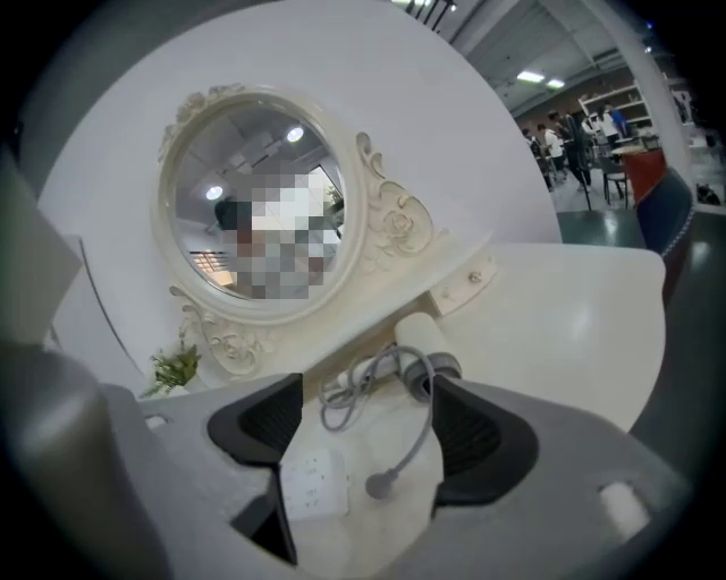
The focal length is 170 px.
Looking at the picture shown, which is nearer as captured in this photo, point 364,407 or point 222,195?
point 364,407

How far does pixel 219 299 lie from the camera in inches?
12.79

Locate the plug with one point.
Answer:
[381,485]

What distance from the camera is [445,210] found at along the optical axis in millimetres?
388

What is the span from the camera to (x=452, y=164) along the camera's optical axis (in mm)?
375

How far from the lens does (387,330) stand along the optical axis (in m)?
0.310

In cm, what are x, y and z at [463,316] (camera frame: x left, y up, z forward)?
(-17.2, -4.9, 28.0)

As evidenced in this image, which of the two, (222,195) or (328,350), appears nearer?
(328,350)

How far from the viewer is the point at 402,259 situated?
0.395 m

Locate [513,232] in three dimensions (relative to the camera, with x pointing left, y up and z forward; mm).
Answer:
(-463, 180, 430)

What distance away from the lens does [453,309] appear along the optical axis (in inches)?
11.84

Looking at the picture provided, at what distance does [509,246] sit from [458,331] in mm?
290

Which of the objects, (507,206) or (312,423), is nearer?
(312,423)

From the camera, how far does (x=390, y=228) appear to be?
37.2cm

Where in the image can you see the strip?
[313,482]

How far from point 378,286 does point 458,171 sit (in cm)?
38.8

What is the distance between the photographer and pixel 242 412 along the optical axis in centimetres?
4.2

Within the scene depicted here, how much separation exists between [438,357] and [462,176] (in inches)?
18.92

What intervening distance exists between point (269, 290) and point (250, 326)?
0.099m
